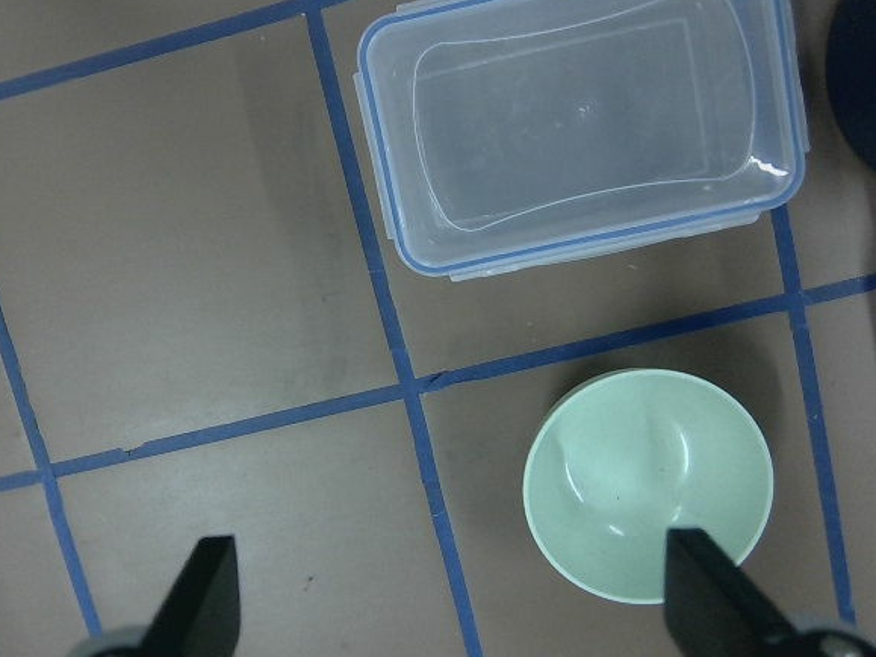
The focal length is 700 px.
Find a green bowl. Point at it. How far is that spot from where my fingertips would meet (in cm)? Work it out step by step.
Where the fingertips would meet: pixel (446, 547), depth ~ 16.0 cm
Green bowl: pixel (649, 451), depth ~ 43.6 cm
Forward = object depth - fingertip depth = 43.6 - 16.0 = 27.6 cm
Right of the fingertips ~ 14.6 cm
Down from the fingertips ~ 4.0 cm
Straight-line distance = sqrt(forward**2 + right**2 + down**2) = sqrt(27.6**2 + 14.6**2 + 4.0**2) = 31.5 cm
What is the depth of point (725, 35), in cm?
34.8
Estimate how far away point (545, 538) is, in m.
0.401
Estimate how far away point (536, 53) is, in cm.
37.5
